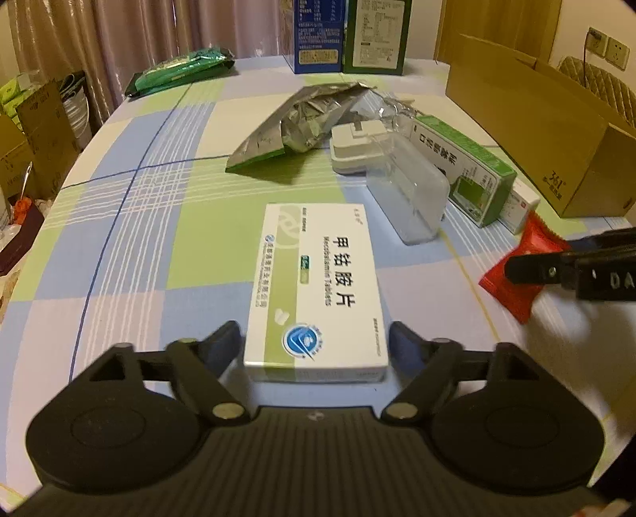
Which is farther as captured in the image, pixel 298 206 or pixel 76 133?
pixel 76 133

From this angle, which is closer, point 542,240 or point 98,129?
point 542,240

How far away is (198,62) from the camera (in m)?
0.443

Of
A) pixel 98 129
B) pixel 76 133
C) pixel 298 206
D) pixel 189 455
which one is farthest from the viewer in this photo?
pixel 98 129

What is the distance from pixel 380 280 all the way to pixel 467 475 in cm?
16.4

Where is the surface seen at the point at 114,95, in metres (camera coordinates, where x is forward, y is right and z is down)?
(1.095, -1.030, -0.813)

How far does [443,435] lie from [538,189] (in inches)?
14.32

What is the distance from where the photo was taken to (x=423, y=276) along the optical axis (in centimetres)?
20.2

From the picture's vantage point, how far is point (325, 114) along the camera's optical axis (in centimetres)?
29.4

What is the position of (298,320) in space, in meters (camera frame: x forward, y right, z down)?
(0.150, -0.009, 0.034)

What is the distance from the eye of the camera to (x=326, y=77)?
47.2 cm

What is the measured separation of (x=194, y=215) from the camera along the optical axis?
0.239 metres

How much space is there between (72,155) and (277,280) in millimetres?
1309

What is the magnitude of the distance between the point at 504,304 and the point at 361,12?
1.682 feet

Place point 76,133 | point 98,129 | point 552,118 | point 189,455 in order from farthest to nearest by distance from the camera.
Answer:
point 98,129 → point 76,133 → point 552,118 → point 189,455

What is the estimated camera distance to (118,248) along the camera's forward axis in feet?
0.701

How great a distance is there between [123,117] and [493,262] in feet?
1.829

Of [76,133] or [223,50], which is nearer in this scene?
[223,50]

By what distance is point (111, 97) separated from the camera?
1091 mm

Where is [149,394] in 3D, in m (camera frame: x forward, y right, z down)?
(0.059, -0.041, 0.034)

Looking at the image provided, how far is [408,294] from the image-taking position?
0.629 ft

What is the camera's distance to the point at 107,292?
0.609 feet

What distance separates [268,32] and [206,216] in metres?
1.357
